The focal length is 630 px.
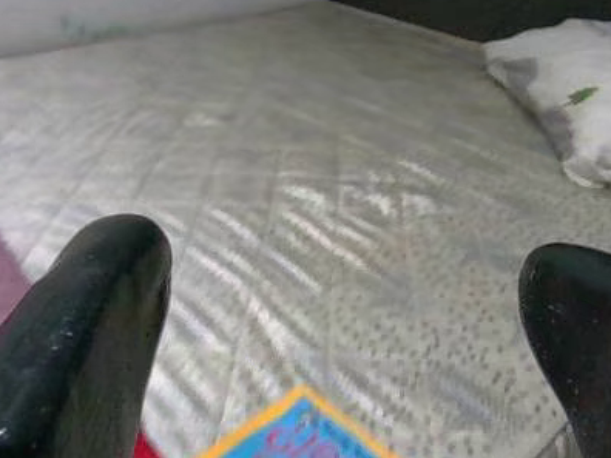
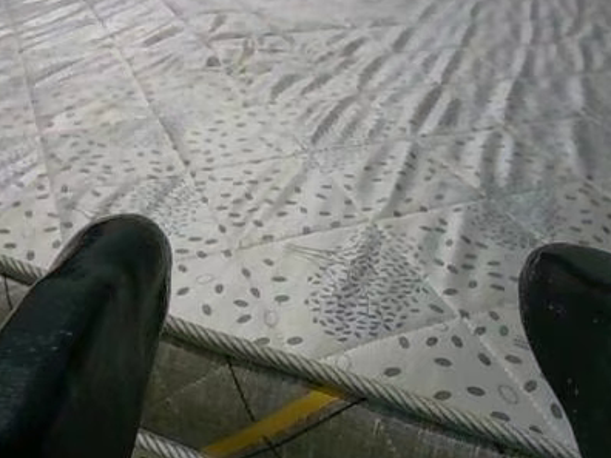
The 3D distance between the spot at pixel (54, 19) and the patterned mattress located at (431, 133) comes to 490 mm.
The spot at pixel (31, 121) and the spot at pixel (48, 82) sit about 82 mm from each other.
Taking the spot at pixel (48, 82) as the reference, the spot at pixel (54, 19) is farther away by 158 mm.
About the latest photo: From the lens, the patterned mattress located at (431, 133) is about 541 mm away.
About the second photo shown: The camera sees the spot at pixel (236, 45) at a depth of 698 mm.
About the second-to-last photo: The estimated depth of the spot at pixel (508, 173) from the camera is 1002 mm.
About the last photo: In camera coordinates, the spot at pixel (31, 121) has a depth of 526 mm.
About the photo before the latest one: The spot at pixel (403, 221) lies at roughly 863 mm from the camera.
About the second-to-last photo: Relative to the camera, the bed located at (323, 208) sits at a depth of 881 mm.
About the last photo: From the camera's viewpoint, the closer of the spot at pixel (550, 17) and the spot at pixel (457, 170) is the spot at pixel (457, 170).
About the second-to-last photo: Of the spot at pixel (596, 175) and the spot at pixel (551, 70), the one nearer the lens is the spot at pixel (596, 175).
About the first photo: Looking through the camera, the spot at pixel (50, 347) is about 66 mm away.
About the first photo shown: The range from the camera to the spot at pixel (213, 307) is 695 mm.
